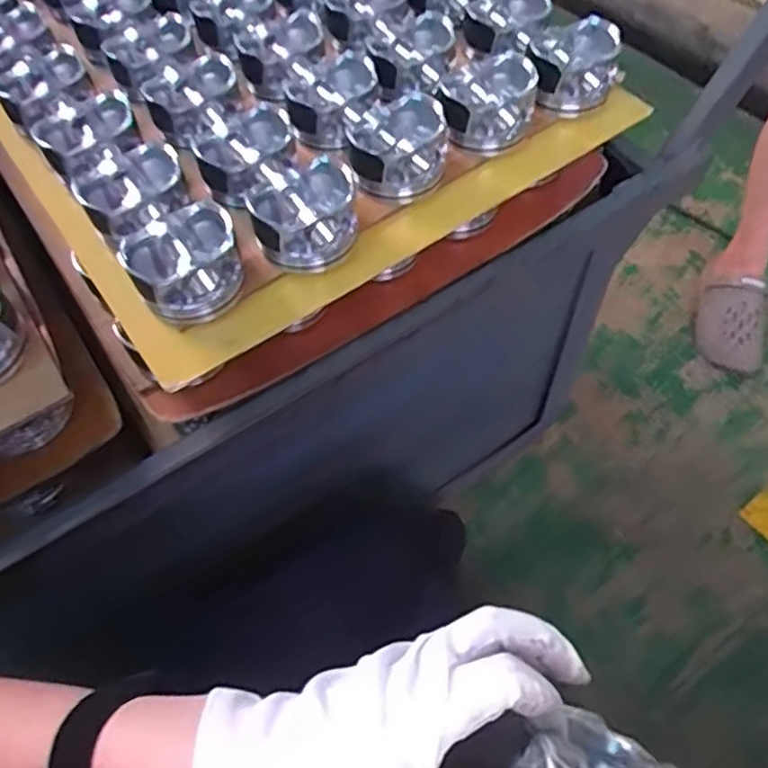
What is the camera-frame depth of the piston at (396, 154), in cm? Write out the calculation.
Opposite edges: (403, 94), (402, 203)
True span across the line of sight ≈ 9.3 cm
Apparent span = sqrt((403 - 402)^2 + (203 - 94)^2) = 109 px
Focal length ≈ 670 px
Depth = focal length * true span / apparent span = 670 * 9.3 / 109 = 57.2 cm
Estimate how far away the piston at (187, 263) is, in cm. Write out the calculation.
Opposite edges: (124, 270), (230, 217)
True span across the line of sight ≈ 9.1 cm
Apparent span = sqrt((230 - 124)^2 + (270 - 217)^2) = 119 px
Depth = focal length * true span / apparent span = 670 * 9.1 / 119 = 51.2 cm
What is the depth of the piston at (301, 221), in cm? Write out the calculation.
Opposite edges: (316, 158), (315, 272)
True span across the line of sight ≈ 9.1 cm
Apparent span = sqrt((316 - 315)^2 + (272 - 158)^2) = 114 px
Depth = focal length * true span / apparent span = 670 * 9.1 / 114 = 53.5 cm
